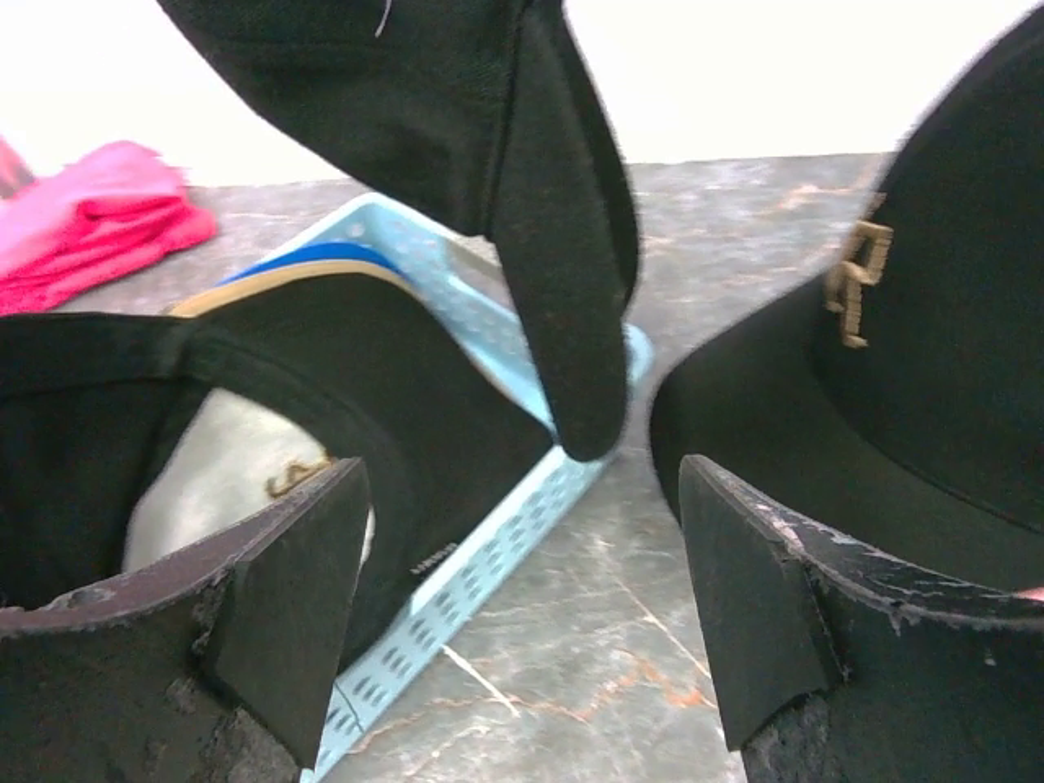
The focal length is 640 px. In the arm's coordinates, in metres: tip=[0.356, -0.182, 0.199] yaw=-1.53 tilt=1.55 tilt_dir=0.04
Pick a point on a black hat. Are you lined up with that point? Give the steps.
Black hat: at (875, 400)
Going straight down, the gripper lands at: (549, 679)
Offset right in the image ≈ 0.117 m
Offset up in the image ≈ 0.051 m
Image right, in the arm's axes = (cos(yaw), sin(yaw)) = (cos(-1.53), sin(-1.53)) = (0.041, -0.999)
Image up, in the arm's axes = (-sin(yaw), cos(yaw)) = (0.999, 0.041)
Move = offset right × image right + offset up × image up = 0.117 × (0.041, -0.999) + 0.051 × (0.999, 0.041) = (0.056, -0.115) m
Goal = tip + move = (0.356, -0.182) + (0.056, -0.115) = (0.412, -0.297) m
Length of the move = √(0.056² + (-0.115)²) = 0.128 m
Lined up (within 0.02 m)? 0.128 ≥ 0.02, so no
